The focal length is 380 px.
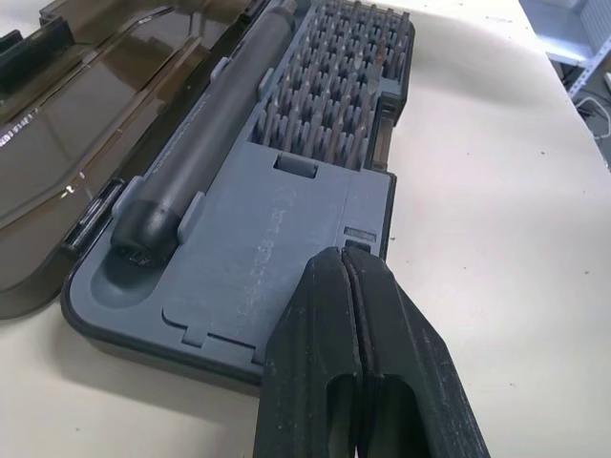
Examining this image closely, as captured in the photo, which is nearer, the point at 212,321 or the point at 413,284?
the point at 212,321

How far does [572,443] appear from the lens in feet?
0.327

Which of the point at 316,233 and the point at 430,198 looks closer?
the point at 316,233

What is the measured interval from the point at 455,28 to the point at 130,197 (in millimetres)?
239

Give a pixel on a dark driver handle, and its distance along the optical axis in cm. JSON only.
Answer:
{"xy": [205, 143], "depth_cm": 11.3}

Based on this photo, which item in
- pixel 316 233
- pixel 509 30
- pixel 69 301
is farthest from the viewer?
pixel 509 30

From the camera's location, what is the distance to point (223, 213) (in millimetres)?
106

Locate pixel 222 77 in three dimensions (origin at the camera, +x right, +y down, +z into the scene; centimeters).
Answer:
(-2.9, -5.5, 13.5)

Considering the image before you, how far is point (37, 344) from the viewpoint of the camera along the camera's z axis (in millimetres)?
96

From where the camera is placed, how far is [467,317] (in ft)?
0.386

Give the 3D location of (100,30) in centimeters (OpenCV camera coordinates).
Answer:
(-9.8, -9.7, 17.9)

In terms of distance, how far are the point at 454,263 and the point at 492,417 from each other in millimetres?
49

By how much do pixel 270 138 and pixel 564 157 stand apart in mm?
144

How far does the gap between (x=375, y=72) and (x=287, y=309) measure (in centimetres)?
12.5

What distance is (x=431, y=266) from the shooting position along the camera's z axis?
127mm

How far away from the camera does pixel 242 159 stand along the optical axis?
0.397 ft

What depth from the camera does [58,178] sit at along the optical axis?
4.88 inches

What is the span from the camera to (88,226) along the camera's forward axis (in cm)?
9.9
